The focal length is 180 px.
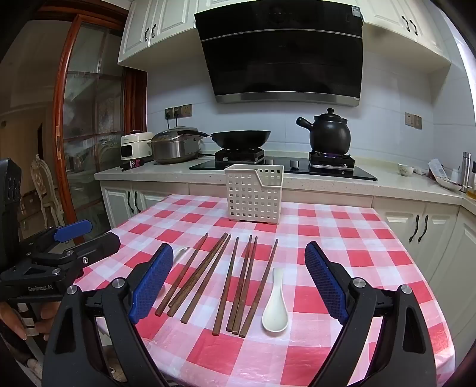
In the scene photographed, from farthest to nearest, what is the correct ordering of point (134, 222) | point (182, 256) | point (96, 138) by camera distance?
point (96, 138) > point (134, 222) > point (182, 256)

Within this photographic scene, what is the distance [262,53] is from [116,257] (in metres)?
1.093

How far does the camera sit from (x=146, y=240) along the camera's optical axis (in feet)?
1.340

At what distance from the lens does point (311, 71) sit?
77.6 centimetres

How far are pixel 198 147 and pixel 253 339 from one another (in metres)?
1.120

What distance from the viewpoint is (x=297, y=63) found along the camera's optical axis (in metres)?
0.766

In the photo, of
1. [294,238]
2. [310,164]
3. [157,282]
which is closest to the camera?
[157,282]

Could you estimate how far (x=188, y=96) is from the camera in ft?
3.953

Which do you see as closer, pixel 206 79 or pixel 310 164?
pixel 310 164

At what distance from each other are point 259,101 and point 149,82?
103.7cm

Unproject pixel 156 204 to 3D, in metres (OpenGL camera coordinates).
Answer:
(-0.316, -0.029, -0.656)

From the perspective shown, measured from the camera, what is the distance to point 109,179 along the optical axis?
0.907 metres

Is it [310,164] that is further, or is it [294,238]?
[310,164]

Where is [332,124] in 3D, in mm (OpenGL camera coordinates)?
(413, 321, -697)

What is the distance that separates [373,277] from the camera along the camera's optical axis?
25.0 centimetres

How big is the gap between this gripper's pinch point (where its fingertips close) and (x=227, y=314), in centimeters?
16.0

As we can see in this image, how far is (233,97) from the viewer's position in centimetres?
103.1

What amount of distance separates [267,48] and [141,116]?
3.819 ft

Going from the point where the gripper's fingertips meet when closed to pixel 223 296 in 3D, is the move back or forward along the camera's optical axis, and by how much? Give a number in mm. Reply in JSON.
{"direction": "forward", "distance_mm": 123}

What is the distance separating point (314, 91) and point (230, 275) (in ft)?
3.381

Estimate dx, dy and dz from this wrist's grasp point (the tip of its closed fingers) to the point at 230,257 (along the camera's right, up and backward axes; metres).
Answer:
(-0.019, -0.085, -0.228)

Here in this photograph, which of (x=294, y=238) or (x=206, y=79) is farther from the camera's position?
(x=206, y=79)

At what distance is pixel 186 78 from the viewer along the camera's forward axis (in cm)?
116.5

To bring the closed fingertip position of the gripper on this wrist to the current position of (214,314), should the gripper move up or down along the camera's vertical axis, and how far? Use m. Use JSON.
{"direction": "down", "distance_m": 0.131}

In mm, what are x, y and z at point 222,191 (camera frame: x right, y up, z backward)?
(-63, 20, -703)

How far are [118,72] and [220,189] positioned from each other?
4.853 ft

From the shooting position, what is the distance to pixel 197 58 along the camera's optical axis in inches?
42.65
